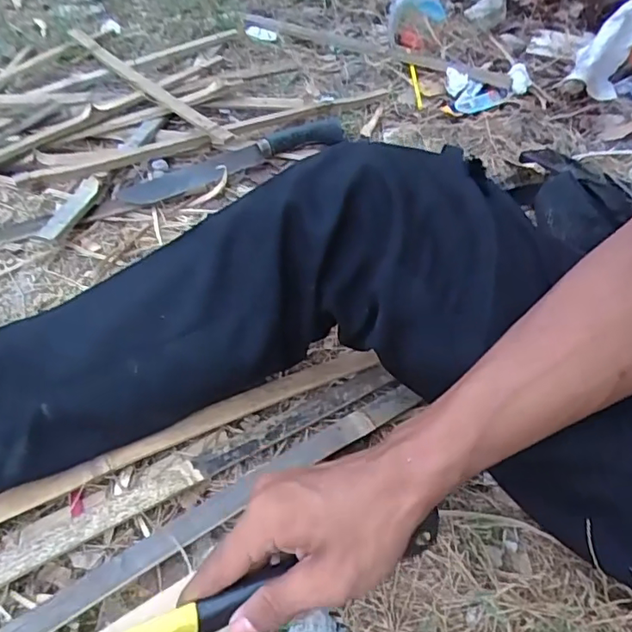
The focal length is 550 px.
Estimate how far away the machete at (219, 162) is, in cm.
68.9
